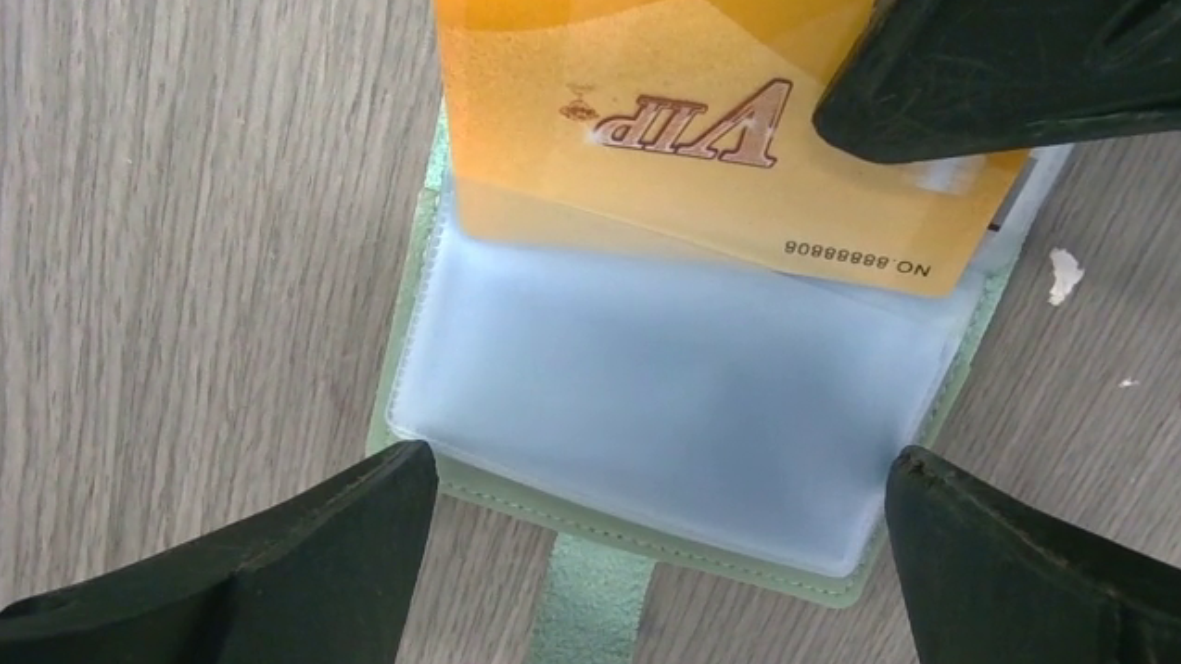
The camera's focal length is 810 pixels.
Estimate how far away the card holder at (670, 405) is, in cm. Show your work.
Real size ≈ 10.5 cm
Edge pixels: (414, 233), (956, 380)
Size in pixels = sqrt((956 - 414)^2 + (380 - 233)^2) = 562 px
Depth = focal length * real size / size in pixels = 810 * 10.5 / 562 = 15.1 cm
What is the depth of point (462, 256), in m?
0.143
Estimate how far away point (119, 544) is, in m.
0.167
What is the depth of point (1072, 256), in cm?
14.6
